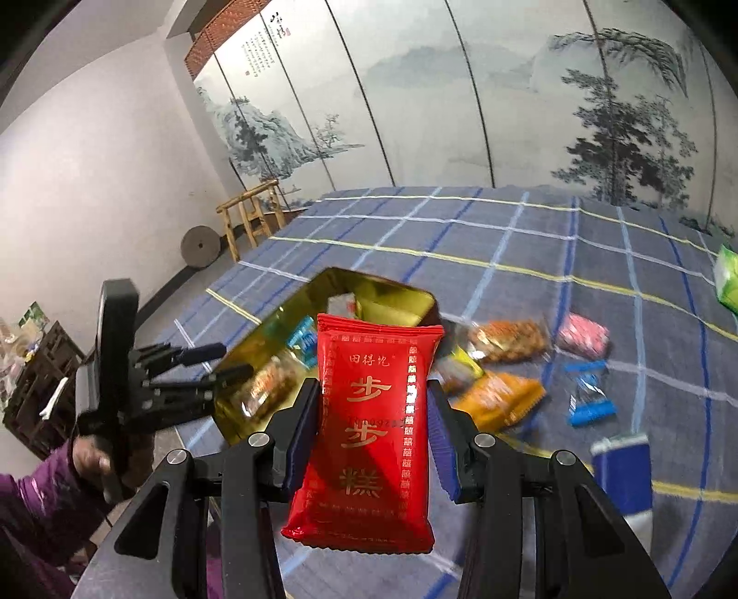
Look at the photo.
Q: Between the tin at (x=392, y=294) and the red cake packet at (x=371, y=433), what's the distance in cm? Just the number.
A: 23.8
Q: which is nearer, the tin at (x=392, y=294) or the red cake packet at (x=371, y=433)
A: red cake packet
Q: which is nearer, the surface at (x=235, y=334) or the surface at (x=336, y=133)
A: surface at (x=235, y=334)
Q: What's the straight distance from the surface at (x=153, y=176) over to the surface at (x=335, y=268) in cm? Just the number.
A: 311.8
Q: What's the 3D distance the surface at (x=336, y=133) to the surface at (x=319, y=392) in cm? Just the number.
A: 151.8
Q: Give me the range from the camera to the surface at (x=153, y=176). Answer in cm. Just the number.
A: 206.8
